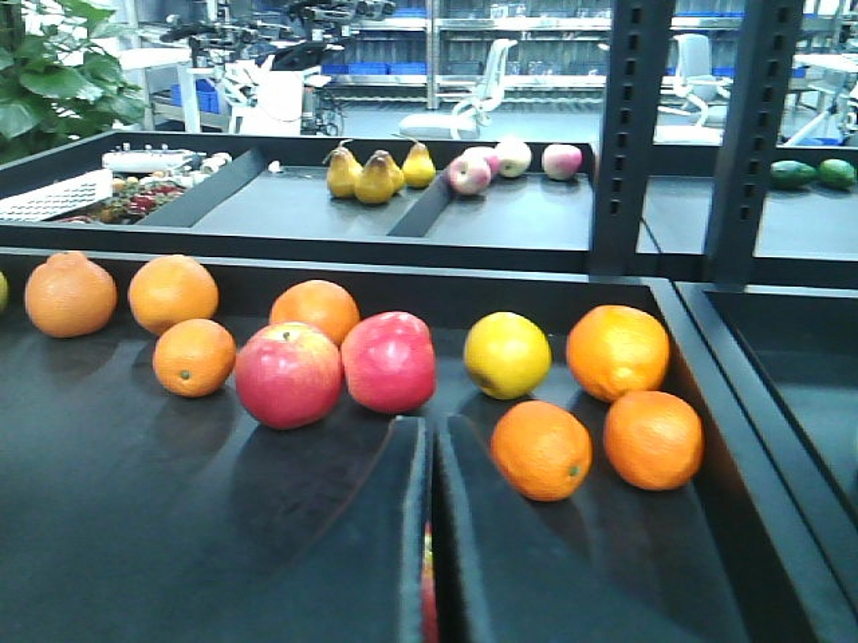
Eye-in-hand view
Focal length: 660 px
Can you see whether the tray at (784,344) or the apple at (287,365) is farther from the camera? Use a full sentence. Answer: Between the tray at (784,344) and the apple at (287,365), the one lying at greater depth is the tray.
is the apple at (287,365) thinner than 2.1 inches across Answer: No
